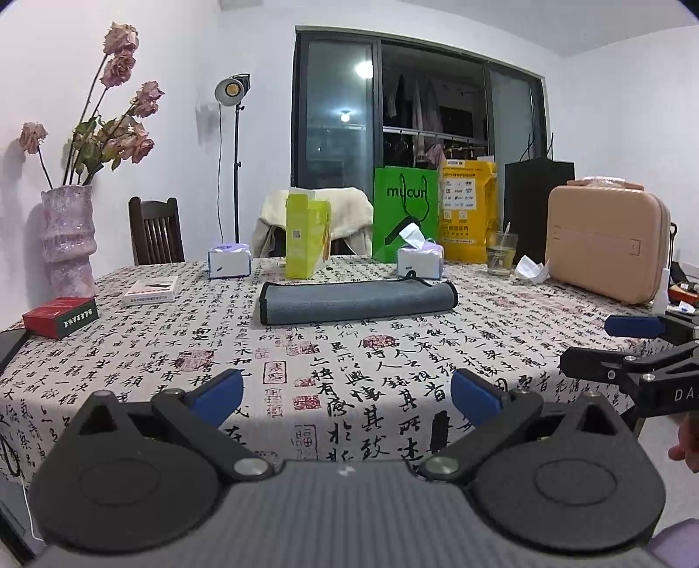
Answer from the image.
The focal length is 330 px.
Query: Point (245, 233) closer than 3000 millimeters to the lens?
Result: Yes.
Query: The yellow-green box at (306, 238) closer than 1400 millimeters to the lens?
Result: Yes.
Query: Point (221, 369) closer than 190 millimeters to the lens?
Result: No.
Query: The yellow bag at (468, 210) closer than 630 millimeters to the lens?
Result: No.
Query: The tan case at (607, 243) closer than 1100 millimeters to the lens?
Result: Yes.
Query: The white box at (151, 291) closer than 300 millimeters to the lens?
Result: No.
Query: Depth to point (476, 51), please.
Result: Approximately 2124 millimeters.
